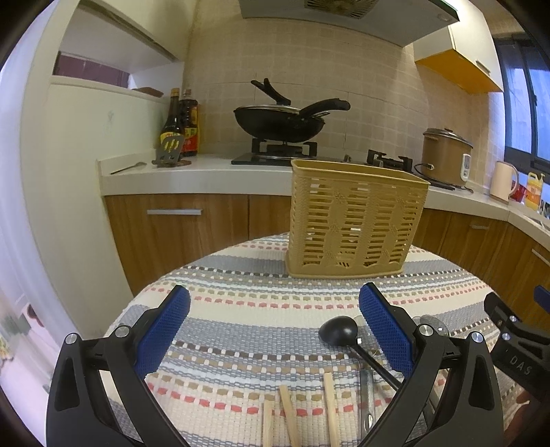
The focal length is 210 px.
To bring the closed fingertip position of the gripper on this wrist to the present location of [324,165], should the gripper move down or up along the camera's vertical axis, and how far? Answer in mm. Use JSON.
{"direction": "up", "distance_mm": 123}

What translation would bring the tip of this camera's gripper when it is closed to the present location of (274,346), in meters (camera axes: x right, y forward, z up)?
(0.000, 0.053, -0.080)

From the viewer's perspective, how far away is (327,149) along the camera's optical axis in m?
0.960

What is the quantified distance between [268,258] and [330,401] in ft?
0.737

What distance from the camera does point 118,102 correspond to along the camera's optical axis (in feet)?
1.321

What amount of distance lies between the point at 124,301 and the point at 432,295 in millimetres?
781

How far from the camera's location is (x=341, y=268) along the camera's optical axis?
274mm

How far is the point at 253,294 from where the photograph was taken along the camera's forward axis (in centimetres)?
24.9

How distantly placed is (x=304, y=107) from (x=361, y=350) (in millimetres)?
992

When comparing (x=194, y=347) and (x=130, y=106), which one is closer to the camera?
(x=194, y=347)

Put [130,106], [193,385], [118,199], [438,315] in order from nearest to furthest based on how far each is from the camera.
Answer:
1. [193,385]
2. [438,315]
3. [118,199]
4. [130,106]

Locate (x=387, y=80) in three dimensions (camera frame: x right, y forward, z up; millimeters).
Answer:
(599, 797, 782)

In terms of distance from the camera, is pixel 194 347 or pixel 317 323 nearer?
pixel 194 347

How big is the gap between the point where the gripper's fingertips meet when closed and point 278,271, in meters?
0.167

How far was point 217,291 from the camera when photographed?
0.249 m

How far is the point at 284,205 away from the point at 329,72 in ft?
2.710

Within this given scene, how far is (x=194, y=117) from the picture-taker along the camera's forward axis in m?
0.750

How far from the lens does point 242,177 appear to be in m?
0.417

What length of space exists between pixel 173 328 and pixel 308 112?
0.552 metres

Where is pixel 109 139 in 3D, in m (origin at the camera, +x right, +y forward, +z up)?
(-0.454, 0.411, 0.244)

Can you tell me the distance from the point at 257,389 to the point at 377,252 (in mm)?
227

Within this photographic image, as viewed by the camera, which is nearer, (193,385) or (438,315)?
(193,385)

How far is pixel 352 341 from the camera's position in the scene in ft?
0.570

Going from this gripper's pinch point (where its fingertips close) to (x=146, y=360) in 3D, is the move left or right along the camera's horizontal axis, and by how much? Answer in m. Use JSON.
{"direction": "left", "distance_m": 0.048}

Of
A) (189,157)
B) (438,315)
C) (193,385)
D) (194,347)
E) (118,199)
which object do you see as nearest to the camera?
(193,385)

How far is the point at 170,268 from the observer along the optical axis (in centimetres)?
52.0

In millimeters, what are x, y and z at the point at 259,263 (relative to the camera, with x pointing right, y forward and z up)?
(-23, 309, -51)
